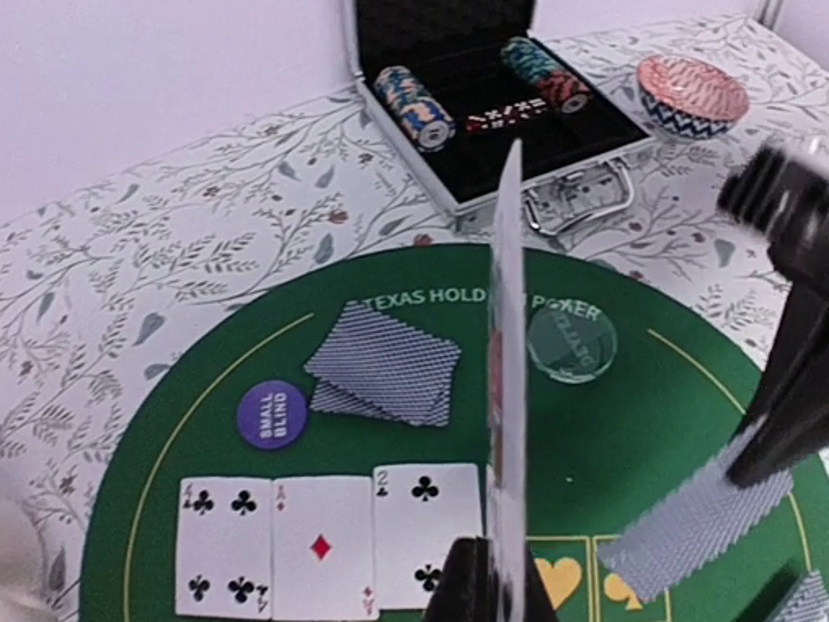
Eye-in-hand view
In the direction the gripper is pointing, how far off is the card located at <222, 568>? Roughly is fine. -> Around 10 cm
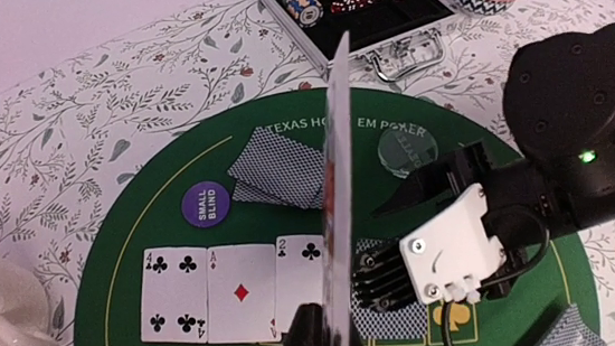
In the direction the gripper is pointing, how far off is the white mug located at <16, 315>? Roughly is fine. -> Around 6 cm
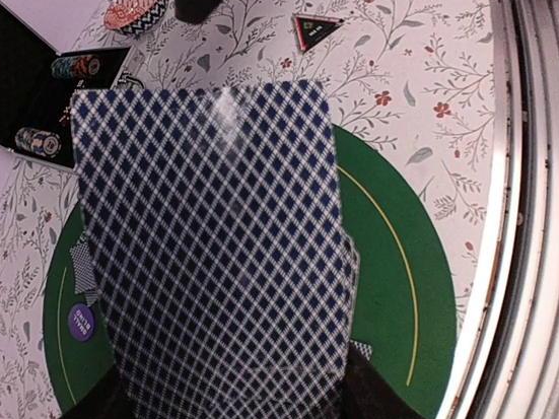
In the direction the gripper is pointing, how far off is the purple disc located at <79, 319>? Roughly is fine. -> Around 20 cm
